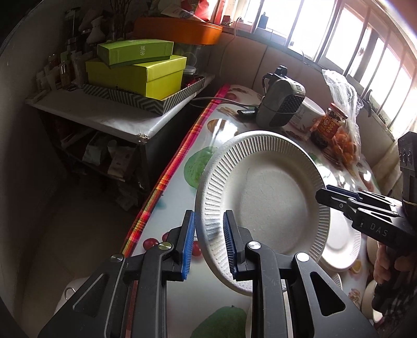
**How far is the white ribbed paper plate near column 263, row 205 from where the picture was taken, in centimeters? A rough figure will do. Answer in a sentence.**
The white ribbed paper plate near column 263, row 205 appears at a camera distance of 15 centimeters.

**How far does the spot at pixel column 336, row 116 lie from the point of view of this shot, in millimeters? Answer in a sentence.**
Measured from the camera, the spot at pixel column 336, row 116 is 304 millimeters away.

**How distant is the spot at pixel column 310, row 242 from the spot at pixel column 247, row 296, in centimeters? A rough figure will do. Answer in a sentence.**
Between the spot at pixel column 247, row 296 and the spot at pixel column 310, row 242, the distance is 10 centimeters.

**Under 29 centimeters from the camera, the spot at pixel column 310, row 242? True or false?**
true

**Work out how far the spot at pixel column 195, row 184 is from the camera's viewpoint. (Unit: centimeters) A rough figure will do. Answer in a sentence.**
The camera is separated from the spot at pixel column 195, row 184 by 22 centimeters.

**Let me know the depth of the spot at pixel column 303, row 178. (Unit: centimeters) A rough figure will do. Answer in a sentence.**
In camera coordinates, the spot at pixel column 303, row 178 has a depth of 17 centimeters.

